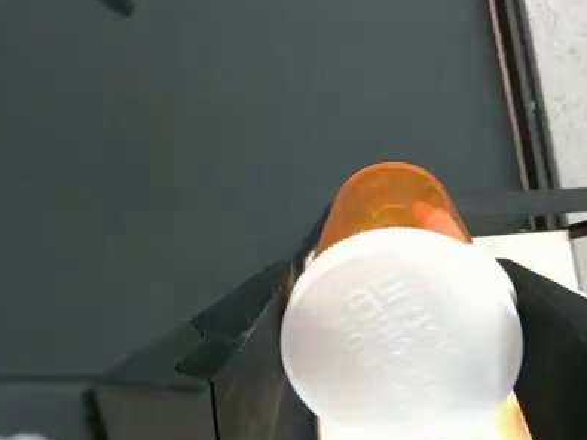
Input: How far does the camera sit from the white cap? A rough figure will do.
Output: 3 in.
